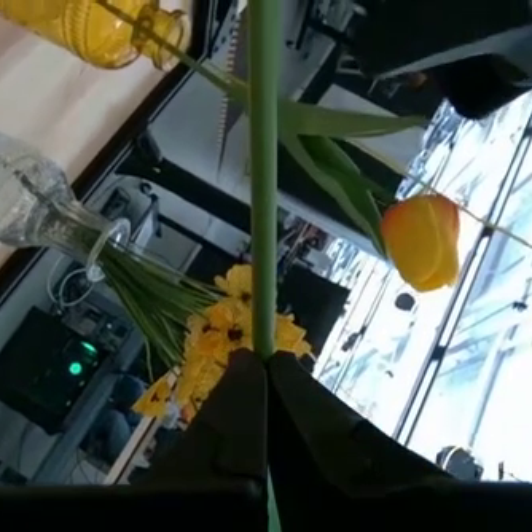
Assuming the lens faces south, is the bloom @ (x=421, y=217) east or west of the stem @ (x=262, y=176)?
West
If the gripper traveled in a straight line from the camera to each object, which trip would be shorter, the stem @ (x=262, y=176) or the bloom @ (x=421, y=217)?
The stem
To make the stem @ (x=262, y=176) as far from the camera as the bloom @ (x=421, y=217), which way would the stem @ (x=262, y=176) need to move, toward the camera or away from the camera?
Away from the camera
To slide the bloom @ (x=421, y=217) toward the stem @ (x=262, y=176), which way should I push it, left or right, from the camera's view?
Left
